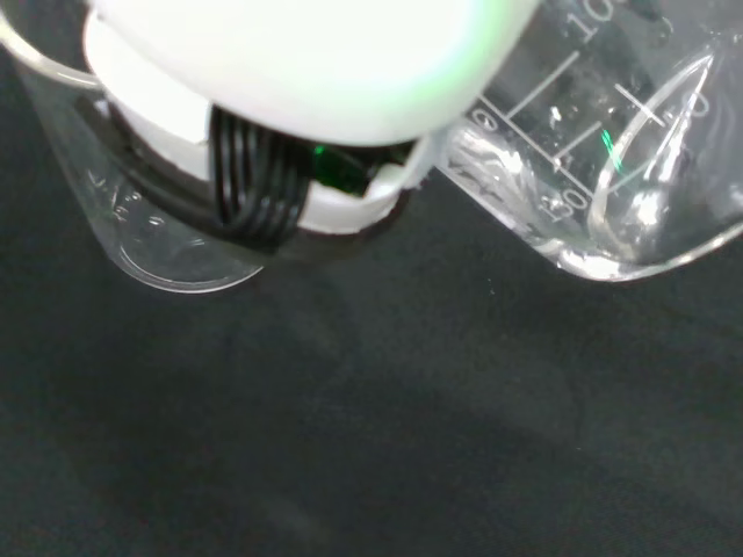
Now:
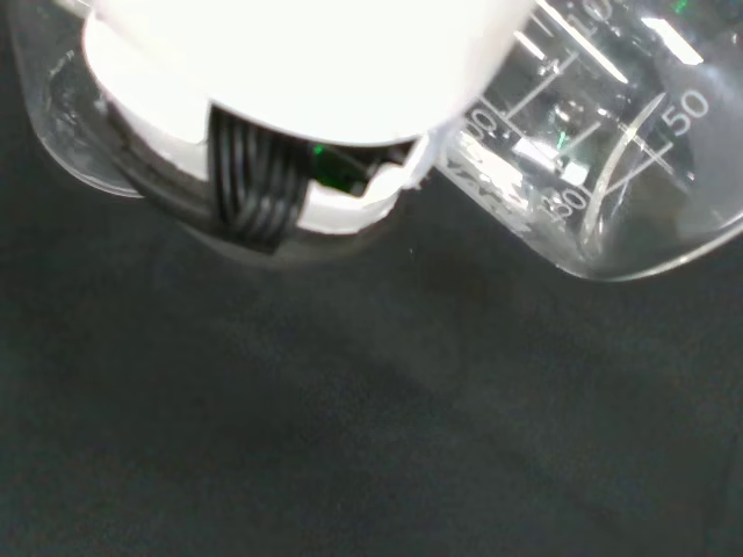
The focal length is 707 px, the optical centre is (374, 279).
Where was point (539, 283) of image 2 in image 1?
[645, 301]
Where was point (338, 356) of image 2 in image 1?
[434, 415]
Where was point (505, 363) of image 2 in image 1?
[627, 394]
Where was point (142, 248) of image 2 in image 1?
[215, 339]
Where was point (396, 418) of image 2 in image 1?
[513, 473]
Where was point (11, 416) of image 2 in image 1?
[105, 527]
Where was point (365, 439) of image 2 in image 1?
[481, 502]
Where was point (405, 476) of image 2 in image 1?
[538, 538]
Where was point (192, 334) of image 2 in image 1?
[275, 416]
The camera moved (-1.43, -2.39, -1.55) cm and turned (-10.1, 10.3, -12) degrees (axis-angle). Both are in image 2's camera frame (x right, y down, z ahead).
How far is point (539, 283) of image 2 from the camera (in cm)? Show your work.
In image 1: (645, 301)
Lens distortion: small
Corrected for the turn = (645, 301) rotated by (10.1, -10.3, 12) degrees = (511, 219)
Shift in y = 219 - 283 = -64 px
Pixels from centre = 219 - 279 = -60 px
Depth = (focal length * move down - pixels from centre * move ahead) / shift = (707 * (-2.39) - (-60) * (-1.55)) / (-64) = (-1689.73 - 93) / (-64) = -1782.73 / (-64) = 27.9 cm
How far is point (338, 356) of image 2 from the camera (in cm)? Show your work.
In image 1: (434, 415)
Lens distortion: small
Corrected for the turn = (434, 415) rotated by (10.1, -10.3, 12) degrees = (291, 286)
Shift in y = 286 - 356 = -70 px
Pixels from centre = 286 - 279 = 7 px
Depth = (focal length * move down - pixels from centre * move ahead) / shift = (707 * (-2.39) - 7 * (-1.55)) / (-70) = (-1689.73 - (-10.85)) / (-70) = -1678.88 / (-70) = 24.0 cm
